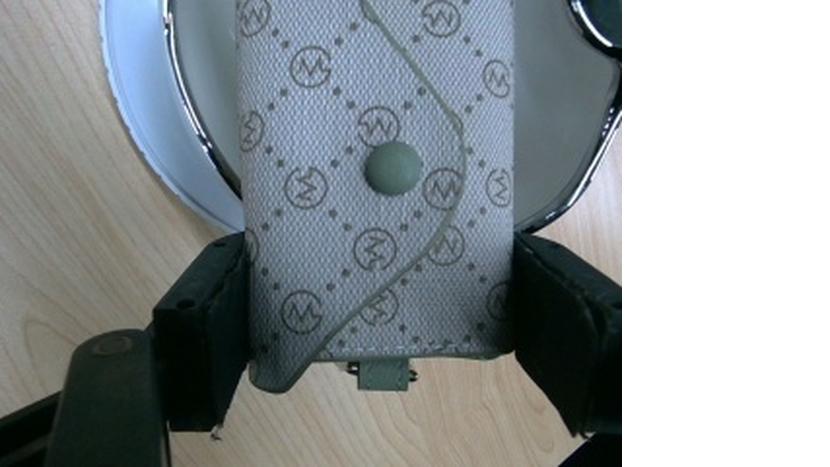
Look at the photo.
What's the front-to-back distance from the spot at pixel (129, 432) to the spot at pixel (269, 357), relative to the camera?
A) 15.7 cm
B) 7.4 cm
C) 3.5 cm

C

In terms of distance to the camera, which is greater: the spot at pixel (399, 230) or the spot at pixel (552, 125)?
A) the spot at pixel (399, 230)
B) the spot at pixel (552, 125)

B

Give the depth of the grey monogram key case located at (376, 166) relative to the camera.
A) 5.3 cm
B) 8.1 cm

B

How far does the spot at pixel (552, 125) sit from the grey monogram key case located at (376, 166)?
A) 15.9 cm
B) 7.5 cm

B

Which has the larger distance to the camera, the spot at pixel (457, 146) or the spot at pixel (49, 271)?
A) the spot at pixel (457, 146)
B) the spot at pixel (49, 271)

B

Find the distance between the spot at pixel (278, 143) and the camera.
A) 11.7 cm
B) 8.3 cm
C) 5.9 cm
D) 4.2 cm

B

